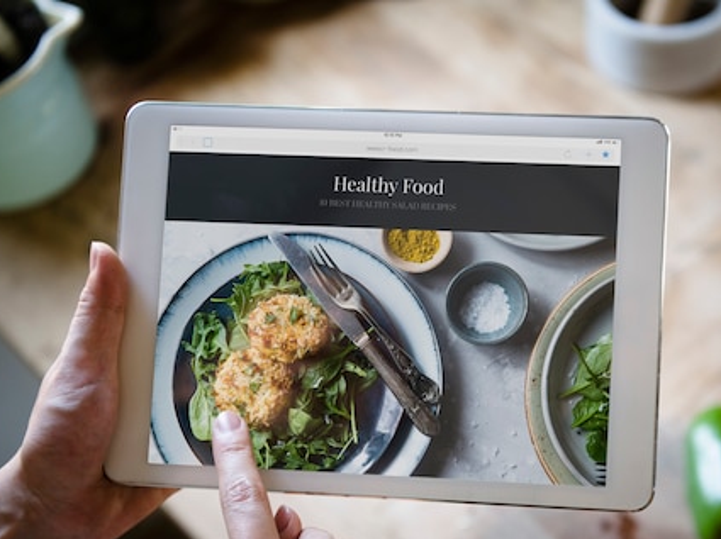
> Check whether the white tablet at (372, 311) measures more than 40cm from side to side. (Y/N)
N
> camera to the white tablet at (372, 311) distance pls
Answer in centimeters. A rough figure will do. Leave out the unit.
83
